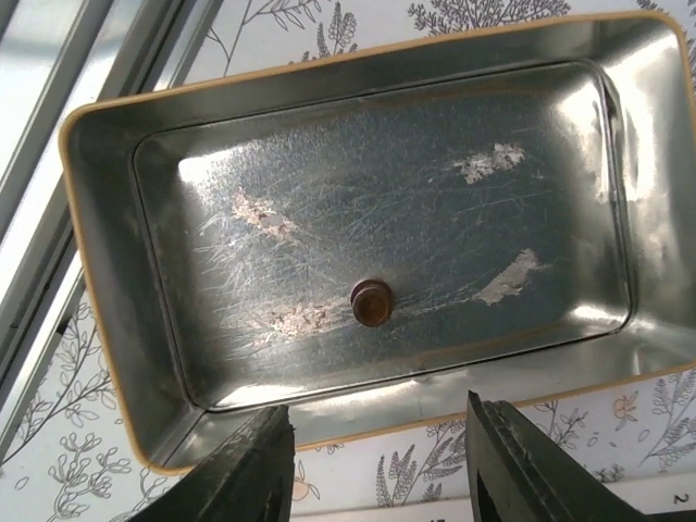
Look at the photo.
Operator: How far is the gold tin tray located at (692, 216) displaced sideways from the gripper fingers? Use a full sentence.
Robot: The side-to-side move that centers the gripper on the gold tin tray located at (692, 216) is 4.2 inches right.
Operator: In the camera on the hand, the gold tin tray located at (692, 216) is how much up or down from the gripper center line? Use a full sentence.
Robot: In the wrist camera image, the vertical offset of the gold tin tray located at (692, 216) from the gripper's pointing line is 0.7 inches up.
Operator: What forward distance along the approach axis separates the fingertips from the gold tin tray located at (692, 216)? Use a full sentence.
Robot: For the fingertips to be even with the gold tin tray located at (692, 216), the arm must advance 3.4 inches.
